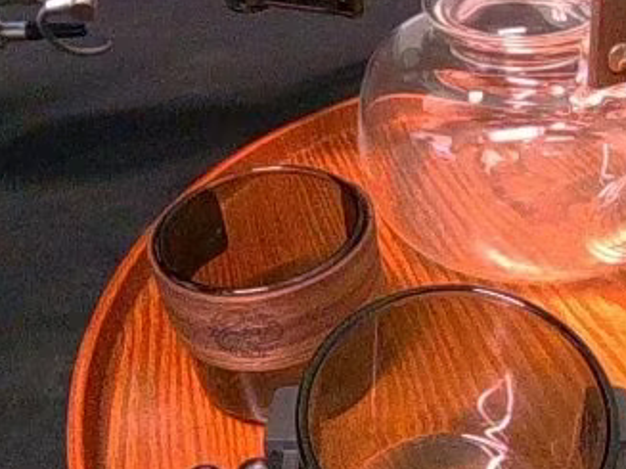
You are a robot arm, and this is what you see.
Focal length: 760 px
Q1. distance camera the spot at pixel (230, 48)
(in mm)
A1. 519 millimetres.

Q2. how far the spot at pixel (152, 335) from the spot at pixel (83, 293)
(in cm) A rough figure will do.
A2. 5 centimetres.

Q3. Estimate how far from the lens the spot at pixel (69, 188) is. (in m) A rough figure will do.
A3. 0.40 metres.

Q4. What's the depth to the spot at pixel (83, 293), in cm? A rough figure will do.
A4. 33 centimetres.

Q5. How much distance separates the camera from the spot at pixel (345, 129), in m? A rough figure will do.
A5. 0.40 metres.

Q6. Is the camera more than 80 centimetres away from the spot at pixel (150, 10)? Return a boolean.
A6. False

